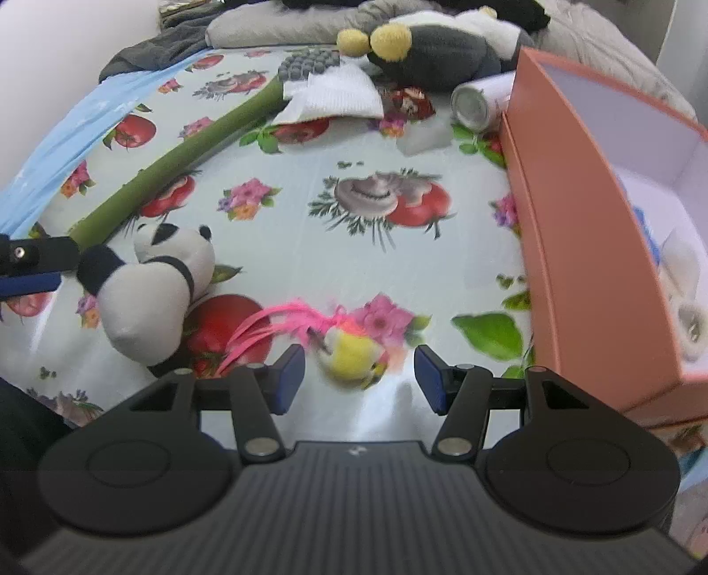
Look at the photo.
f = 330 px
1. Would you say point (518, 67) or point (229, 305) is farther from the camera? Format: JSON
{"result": "point (518, 67)"}
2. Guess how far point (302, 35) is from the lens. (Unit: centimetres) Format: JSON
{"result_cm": 51.5}
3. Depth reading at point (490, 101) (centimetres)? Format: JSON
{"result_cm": 30.8}
